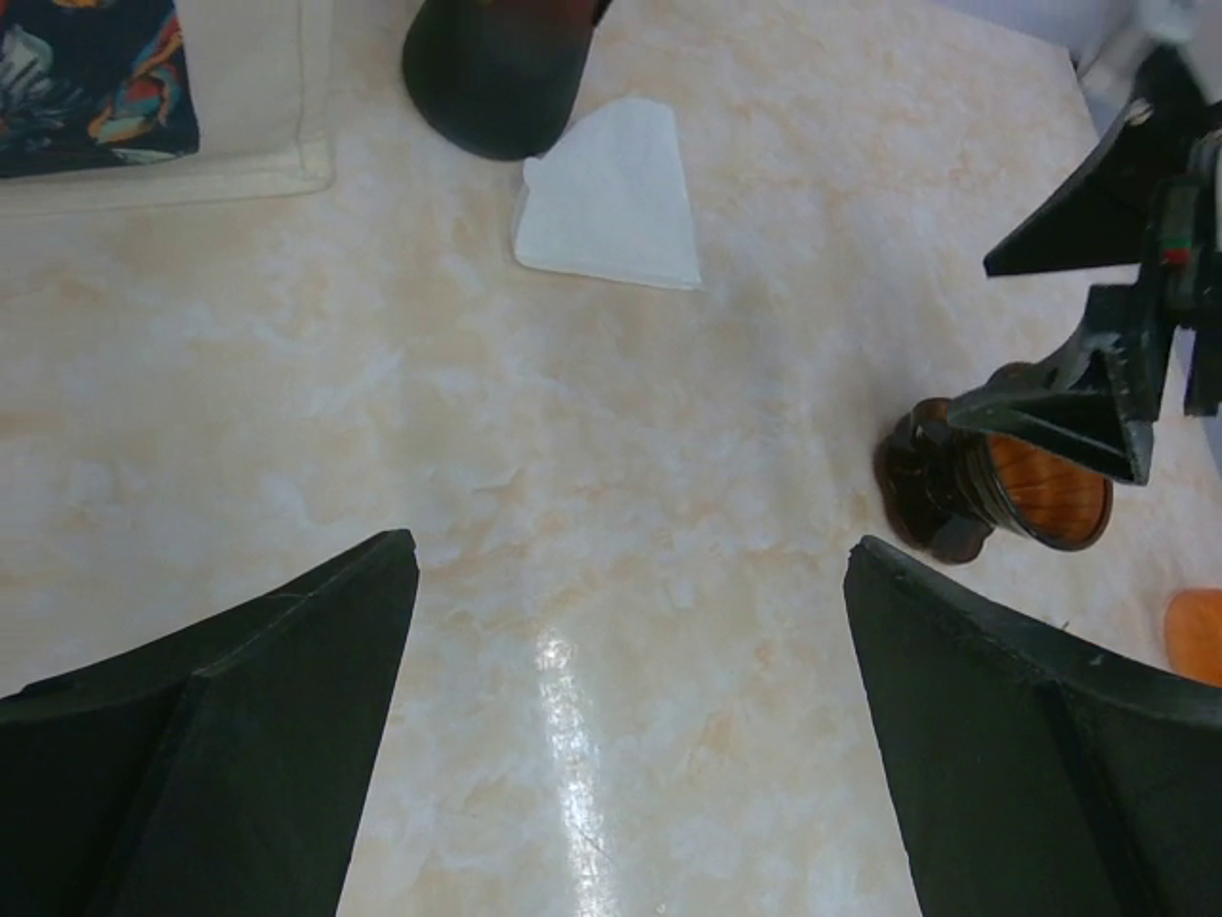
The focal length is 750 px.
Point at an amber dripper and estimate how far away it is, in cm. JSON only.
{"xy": [957, 486], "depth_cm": 41.5}
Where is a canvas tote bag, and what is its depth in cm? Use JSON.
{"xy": [138, 104], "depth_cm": 24.6}
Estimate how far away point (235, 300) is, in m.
0.311
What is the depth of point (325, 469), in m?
0.309
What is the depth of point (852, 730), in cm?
39.3
